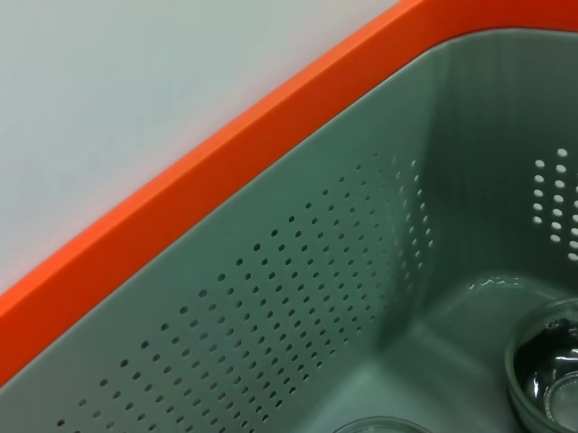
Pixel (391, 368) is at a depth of 0.33 m.
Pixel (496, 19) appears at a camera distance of 0.23 m.
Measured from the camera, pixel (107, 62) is 0.18 m away.
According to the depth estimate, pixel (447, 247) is 0.32 m from the camera.
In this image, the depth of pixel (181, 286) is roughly 0.22 m.
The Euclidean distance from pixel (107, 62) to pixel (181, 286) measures 0.09 m.
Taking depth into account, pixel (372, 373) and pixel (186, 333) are 0.14 m apart.
